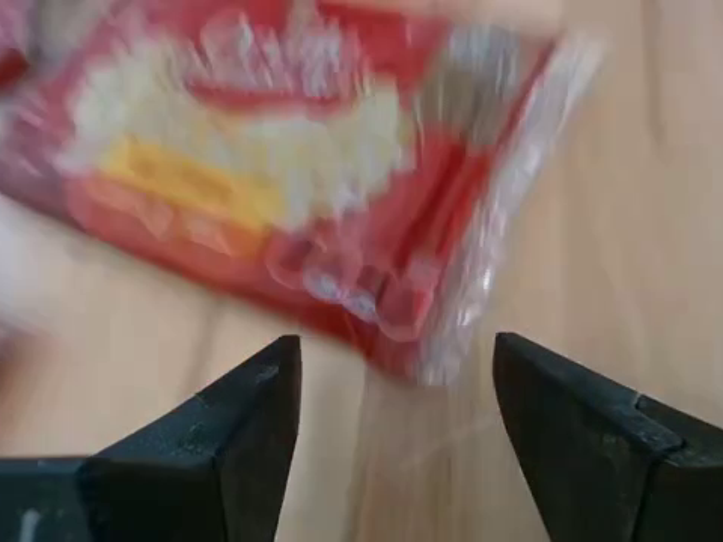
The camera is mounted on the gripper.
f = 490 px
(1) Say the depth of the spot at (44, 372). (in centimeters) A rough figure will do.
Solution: 13
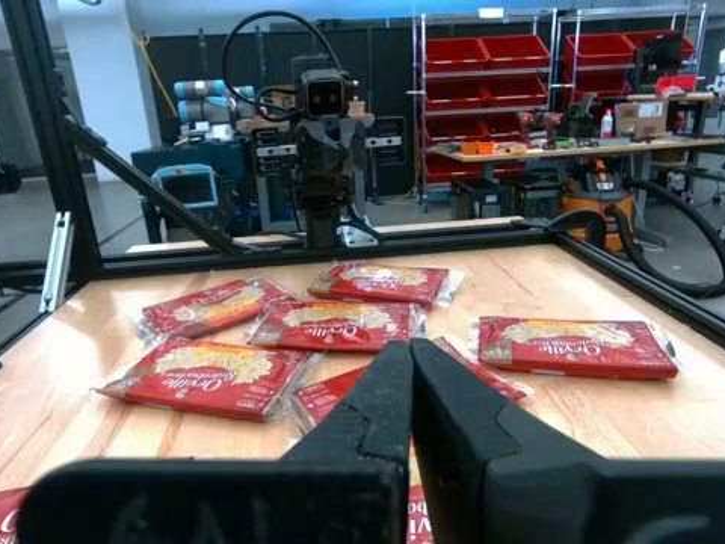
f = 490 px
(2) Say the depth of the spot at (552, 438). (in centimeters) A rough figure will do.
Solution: 6
